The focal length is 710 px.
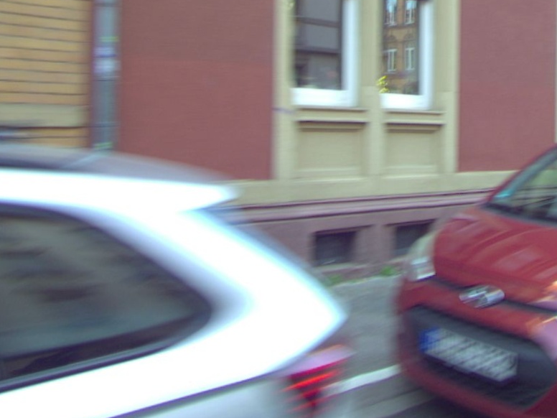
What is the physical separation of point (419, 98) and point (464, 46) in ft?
2.50

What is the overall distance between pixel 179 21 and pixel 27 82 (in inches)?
49.7

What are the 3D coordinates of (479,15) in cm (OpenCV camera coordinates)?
(227, -210, 774)

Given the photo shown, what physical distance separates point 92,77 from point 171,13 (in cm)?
81

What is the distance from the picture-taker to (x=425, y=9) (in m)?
7.54

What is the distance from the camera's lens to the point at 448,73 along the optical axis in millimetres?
7552

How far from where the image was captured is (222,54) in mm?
5958

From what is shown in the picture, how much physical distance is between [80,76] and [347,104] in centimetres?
253

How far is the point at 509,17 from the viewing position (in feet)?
26.4

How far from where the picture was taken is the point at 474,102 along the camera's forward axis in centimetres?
781

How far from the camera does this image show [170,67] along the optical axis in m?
5.72

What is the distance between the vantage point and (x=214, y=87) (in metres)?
5.95

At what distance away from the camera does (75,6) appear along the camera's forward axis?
17.2 ft

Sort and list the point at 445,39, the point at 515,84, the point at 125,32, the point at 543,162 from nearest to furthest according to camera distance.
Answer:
the point at 543,162, the point at 125,32, the point at 445,39, the point at 515,84

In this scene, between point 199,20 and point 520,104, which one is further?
point 520,104

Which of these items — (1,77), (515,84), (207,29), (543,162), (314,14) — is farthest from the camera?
(314,14)

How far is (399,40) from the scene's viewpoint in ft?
26.5

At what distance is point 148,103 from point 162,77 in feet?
0.71

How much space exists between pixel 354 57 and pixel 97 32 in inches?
107

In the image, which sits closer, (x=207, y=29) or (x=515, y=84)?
(x=207, y=29)

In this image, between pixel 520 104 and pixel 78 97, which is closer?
pixel 78 97

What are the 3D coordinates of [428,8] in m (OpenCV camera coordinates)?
(1.66, -2.14, 7.61)

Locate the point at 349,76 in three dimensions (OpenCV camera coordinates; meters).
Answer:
(0.72, -1.29, 7.09)
